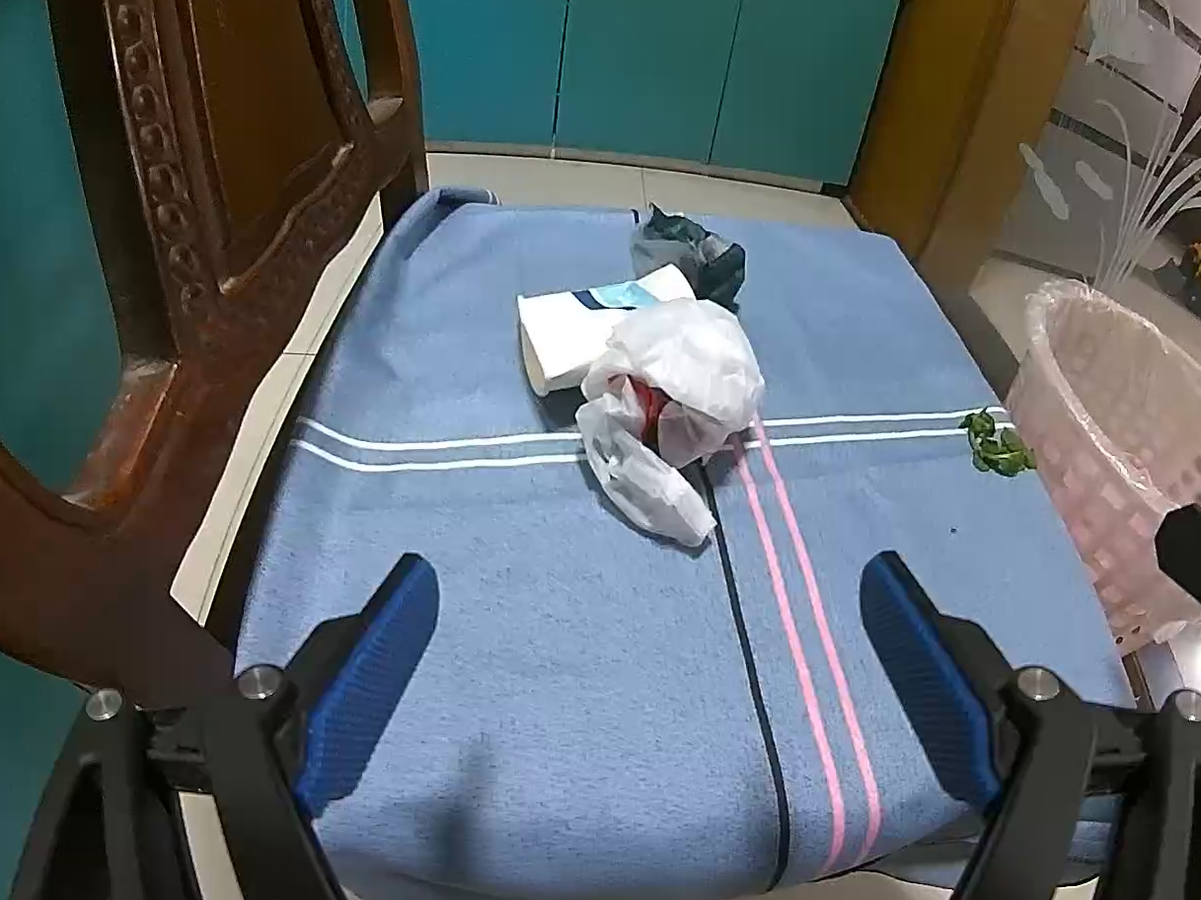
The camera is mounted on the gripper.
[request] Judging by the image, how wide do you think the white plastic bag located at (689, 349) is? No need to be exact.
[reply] That'd be about 6 centimetres.
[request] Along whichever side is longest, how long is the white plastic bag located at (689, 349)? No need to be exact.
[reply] I'd guess 10 centimetres.
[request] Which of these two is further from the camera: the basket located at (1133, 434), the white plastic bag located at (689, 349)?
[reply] I think the basket.
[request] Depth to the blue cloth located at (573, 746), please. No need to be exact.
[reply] It's 18 centimetres away.
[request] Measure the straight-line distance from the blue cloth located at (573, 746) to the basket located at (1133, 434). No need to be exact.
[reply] It comes to 50 centimetres.
